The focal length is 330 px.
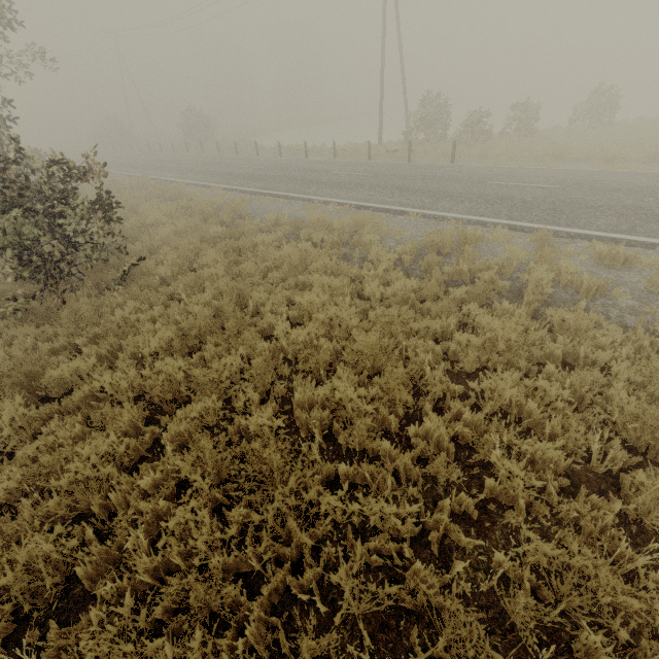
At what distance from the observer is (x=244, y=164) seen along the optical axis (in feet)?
67.8

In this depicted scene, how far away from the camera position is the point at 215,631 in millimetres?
2738

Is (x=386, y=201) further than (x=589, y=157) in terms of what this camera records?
No

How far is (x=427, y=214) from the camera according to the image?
1009 centimetres

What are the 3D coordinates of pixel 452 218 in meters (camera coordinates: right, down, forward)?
(3.60, -3.24, 9.64)

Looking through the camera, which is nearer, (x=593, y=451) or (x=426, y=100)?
(x=593, y=451)

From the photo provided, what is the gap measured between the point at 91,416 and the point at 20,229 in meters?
4.16

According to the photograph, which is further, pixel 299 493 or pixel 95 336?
pixel 95 336

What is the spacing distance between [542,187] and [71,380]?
44.1 feet

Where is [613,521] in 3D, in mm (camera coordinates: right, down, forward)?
(2583, 1748, 3000)

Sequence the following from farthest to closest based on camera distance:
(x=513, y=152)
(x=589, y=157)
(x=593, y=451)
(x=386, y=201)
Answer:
(x=513, y=152) > (x=589, y=157) > (x=386, y=201) > (x=593, y=451)

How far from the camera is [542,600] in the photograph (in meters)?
2.72

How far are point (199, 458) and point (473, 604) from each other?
3.07 metres

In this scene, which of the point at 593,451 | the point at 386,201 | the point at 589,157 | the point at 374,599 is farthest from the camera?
the point at 589,157

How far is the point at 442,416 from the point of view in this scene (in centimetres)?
431

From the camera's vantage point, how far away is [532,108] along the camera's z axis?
64.2 feet

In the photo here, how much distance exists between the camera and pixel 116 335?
19.8 ft

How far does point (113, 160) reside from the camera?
29.6m

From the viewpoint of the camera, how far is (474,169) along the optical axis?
14.1 meters

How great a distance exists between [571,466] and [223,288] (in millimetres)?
6185

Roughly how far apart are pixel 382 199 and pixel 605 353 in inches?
350
